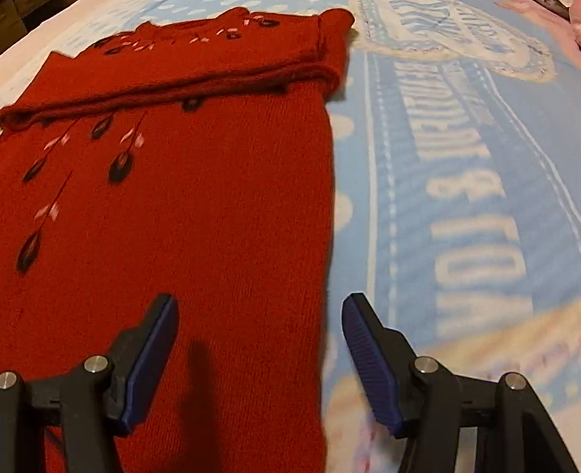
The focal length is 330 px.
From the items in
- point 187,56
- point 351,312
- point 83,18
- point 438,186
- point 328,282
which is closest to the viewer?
point 351,312

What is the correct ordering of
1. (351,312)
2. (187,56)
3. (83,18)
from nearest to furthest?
1. (351,312)
2. (187,56)
3. (83,18)

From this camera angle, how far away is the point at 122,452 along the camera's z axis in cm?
10.2

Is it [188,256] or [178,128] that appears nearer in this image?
[188,256]

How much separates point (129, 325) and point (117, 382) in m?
0.081

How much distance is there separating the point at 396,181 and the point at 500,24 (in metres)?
0.463

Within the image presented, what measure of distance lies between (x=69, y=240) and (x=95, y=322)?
0.063m

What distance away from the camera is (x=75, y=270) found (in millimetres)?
156

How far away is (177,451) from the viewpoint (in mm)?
103

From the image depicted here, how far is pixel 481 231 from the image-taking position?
0.464 ft

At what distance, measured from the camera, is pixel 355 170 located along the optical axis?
18.3cm

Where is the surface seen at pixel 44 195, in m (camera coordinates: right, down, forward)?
(-0.182, -0.027, 0.193)

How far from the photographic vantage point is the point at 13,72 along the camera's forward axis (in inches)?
15.40

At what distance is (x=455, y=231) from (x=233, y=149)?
0.452ft

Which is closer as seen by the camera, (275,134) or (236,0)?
(275,134)

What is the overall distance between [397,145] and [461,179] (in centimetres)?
4.8

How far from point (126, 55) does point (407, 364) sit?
40.4 cm

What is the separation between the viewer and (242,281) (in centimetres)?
14.6

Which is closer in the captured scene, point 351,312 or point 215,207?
point 351,312

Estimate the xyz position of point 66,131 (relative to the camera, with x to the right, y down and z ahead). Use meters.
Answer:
(-0.201, -0.093, 0.235)

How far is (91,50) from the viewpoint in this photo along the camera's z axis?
0.346m

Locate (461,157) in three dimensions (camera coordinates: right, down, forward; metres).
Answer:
(0.106, -0.046, 0.177)

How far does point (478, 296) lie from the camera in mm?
123
